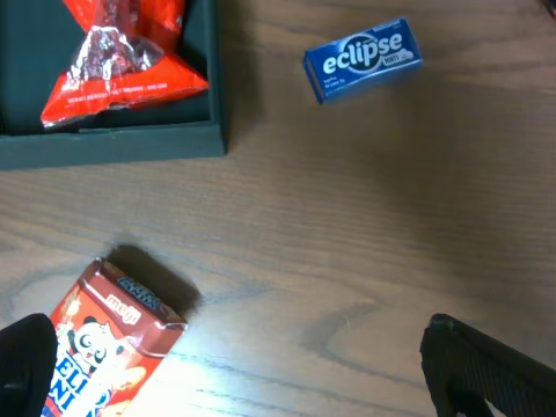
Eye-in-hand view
Figure out if the end effector must move up or down in its own image frame to point at the red snack bag at 123,74.
Up

Tell me the along-axis distance from the gripper's tips to the red snack bag at 123,74.
17.9 cm

Sideways, where's the red snack bag at 123,74 compared to the fingertips?
7.4 cm to the left

